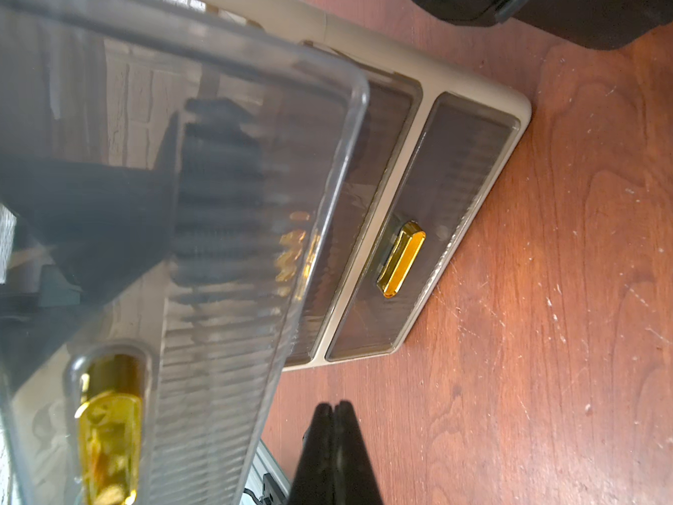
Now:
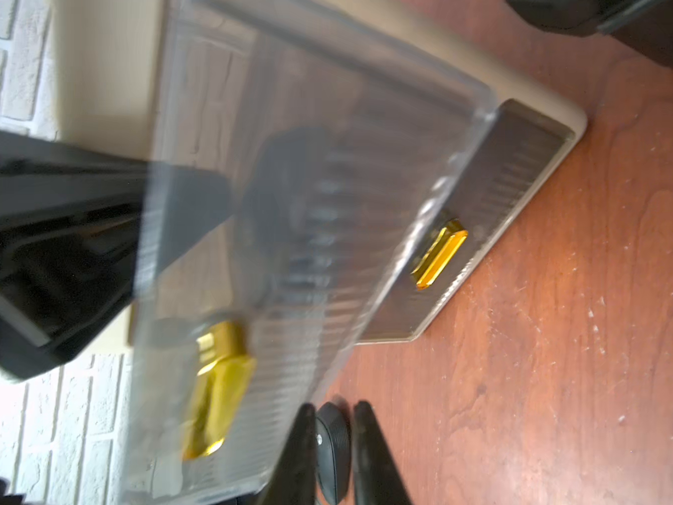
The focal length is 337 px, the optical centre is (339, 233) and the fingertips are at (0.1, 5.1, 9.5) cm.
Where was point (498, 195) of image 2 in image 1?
[457, 192]
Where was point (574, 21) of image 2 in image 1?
[475, 12]
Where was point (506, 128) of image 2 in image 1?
[448, 122]
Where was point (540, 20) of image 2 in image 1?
[445, 14]
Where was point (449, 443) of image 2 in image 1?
[432, 450]
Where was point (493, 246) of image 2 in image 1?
[458, 244]
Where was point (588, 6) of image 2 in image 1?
out of view
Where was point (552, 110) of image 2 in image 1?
[493, 101]
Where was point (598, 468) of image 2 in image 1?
[572, 461]
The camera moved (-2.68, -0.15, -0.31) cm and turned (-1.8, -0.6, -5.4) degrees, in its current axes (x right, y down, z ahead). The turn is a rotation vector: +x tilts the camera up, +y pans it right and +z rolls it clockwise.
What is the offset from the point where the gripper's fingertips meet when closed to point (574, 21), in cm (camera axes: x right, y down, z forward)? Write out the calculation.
In image 1: (475, 12)
Lens distortion: small
Without the rotation = (475, 12) rotated by (1.8, 0.6, 5.4) degrees = (503, 10)
Disparity in x = 503 - 574 = -71 px
Pixels from centre = 503 - 339 = 164 px
Depth = (focal length × move right - pixels from centre × move ahead) / disparity = (337 × (-2.68) - 164 × (-0.31)) / (-71) = (-903.16 - (-50.84)) / (-71) = -852.32 / (-71) = 12.0 cm
Right of the camera ≈ 8.4 cm
Down from the camera ≈ -7.1 cm
From the fingertips = (right, down, depth) - fingertips = (8.4, -7.1, 12.0) - (0.1, 5.1, 9.5) = (8.3, -12.2, 2.5) cm
Would closing now pinch that exact spot? no
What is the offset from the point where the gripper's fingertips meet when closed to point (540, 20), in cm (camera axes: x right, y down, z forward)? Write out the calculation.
In image 1: (445, 14)
Lens distortion: small
Without the rotation = (445, 14) rotated by (1.8, 0.6, 5.4) degrees = (472, 9)
Disparity in x = 472 - 540 = -68 px
Pixels from centre = 472 - 339 = 133 px
Depth = (focal length × move right - pixels from centre × move ahead) / disparity = (337 × (-2.68) - 133 × (-0.31)) / (-68) = (-903.16 - (-41.23)) / (-68) = -861.93 / (-68) = 12.7 cm
Right of the camera ≈ 7.6 cm
Down from the camera ≈ -7.5 cm
From the fingertips = (right, down, depth) - fingertips = (7.6, -7.5, 12.7) - (0.1, 5.1, 9.5) = (7.5, -12.6, 3.2) cm
Would closing now pinch that exact spot? no
